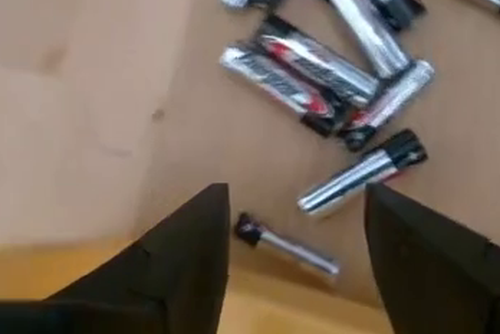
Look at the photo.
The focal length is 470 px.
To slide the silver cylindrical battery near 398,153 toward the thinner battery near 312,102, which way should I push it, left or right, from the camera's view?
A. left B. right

A.

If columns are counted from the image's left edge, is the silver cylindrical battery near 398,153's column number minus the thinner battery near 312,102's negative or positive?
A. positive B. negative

A.

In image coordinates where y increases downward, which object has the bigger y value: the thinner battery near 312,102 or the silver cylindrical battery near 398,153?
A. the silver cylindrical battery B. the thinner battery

A.

